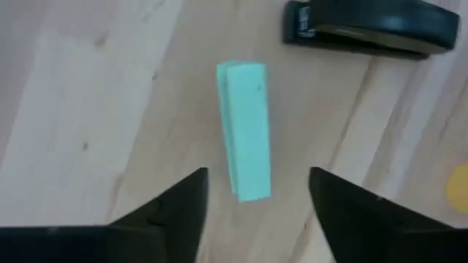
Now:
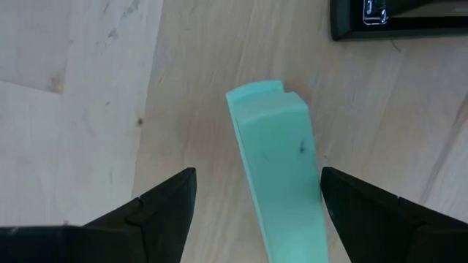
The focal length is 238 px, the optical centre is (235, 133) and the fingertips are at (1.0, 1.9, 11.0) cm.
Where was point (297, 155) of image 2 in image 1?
[256, 91]
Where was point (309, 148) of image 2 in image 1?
[263, 88]
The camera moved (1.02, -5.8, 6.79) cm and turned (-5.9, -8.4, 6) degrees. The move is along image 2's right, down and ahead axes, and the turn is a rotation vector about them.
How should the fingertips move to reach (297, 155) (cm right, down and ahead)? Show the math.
In image 1: (256, 91)
Lens distortion: small
Corrected for the turn = (256, 91) rotated by (5.9, 8.4, -6) degrees = (287, 60)
Shift in y = 60 - 155 = -95 px
Pixels from centre = 60 - 133 = -73 px
Depth = (focal length * move down - pixels from centre * move ahead) / shift = (238 * (-5.8) - (-73) * 6.79) / (-95) = (-1380.4 - (-495.67)) / (-95) = -884.73 / (-95) = 9.3 cm
Right of the camera = (x - centre x) * depth / focal length = (297 - 235) * 9.3 / 238 = 2.4 cm
Down from the camera = (y - centre y) * depth / focal length = (155 - 133) * 9.3 / 238 = 0.9 cm
Offset = (right, down, depth) - fingertips = (2.4, 0.9, 9.3) - (1.0, 1.9, 11.0) = (1.4, -1.0, -1.7) cm
Is that point where the fingertips would close? maybe
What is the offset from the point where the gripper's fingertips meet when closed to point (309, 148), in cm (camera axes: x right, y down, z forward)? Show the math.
In image 1: (263, 88)
Lens distortion: small
Corrected for the turn = (263, 88) rotated by (5.9, 8.4, -6) degrees = (294, 56)
Shift in y = 56 - 148 = -92 px
Pixels from centre = 56 - 133 = -77 px
Depth = (focal length * move down - pixels from centre * move ahead) / shift = (238 * (-5.8) - (-77) * 6.79) / (-92) = (-1380.4 - (-522.83)) / (-92) = -857.57 / (-92) = 9.3 cm
Right of the camera = (x - centre x) * depth / focal length = (309 - 235) * 9.3 / 238 = 2.9 cm
Down from the camera = (y - centre y) * depth / focal length = (148 - 133) * 9.3 / 238 = 0.6 cm
Offset = (right, down, depth) - fingertips = (2.9, 0.6, 9.3) - (1.0, 1.9, 11.0) = (1.9, -1.3, -1.7) cm
Is that point where the fingertips would close? maybe
